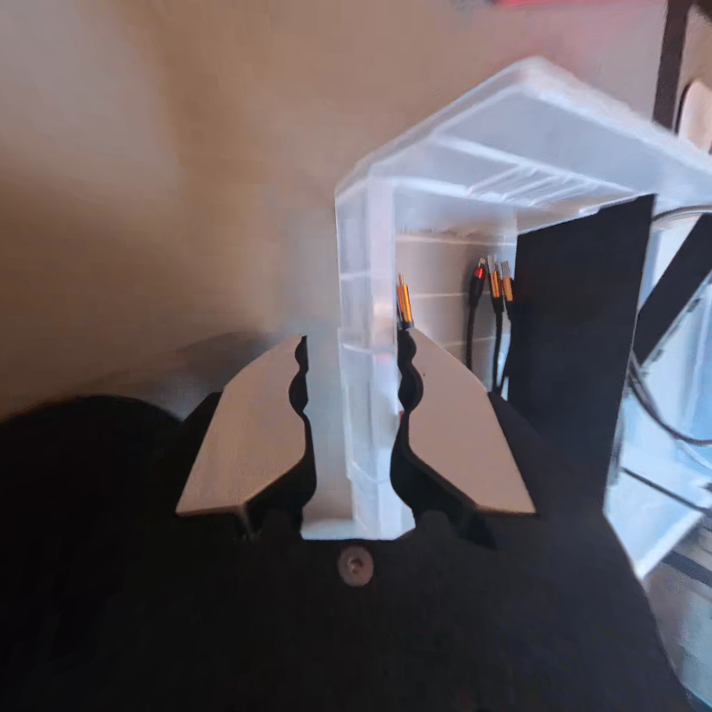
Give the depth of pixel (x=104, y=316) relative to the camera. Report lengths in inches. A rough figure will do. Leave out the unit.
5
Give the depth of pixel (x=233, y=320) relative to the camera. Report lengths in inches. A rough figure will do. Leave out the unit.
6
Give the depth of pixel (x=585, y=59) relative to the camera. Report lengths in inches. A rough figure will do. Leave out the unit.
9
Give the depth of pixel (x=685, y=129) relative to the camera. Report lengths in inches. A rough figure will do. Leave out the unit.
13
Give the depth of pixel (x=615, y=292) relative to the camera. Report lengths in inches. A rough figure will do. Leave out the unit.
6
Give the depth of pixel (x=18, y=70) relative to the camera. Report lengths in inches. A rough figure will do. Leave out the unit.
4
